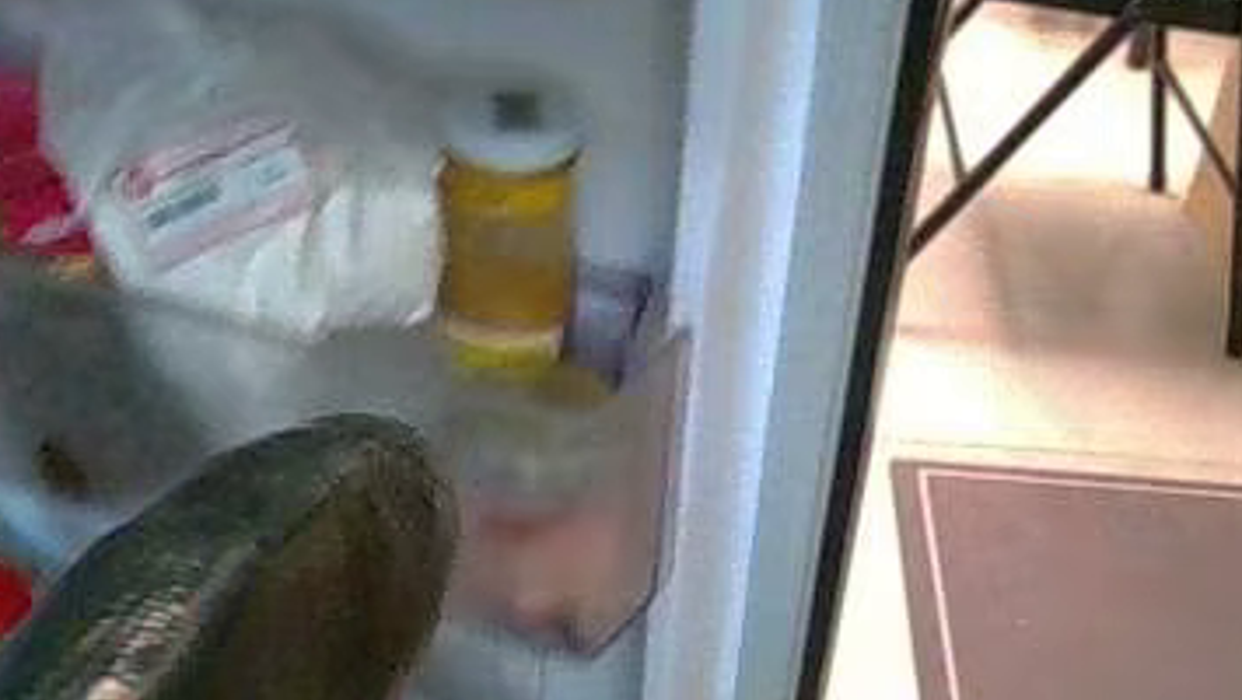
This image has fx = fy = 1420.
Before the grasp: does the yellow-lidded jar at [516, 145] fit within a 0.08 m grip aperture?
yes
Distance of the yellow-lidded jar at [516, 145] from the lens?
around 409 mm
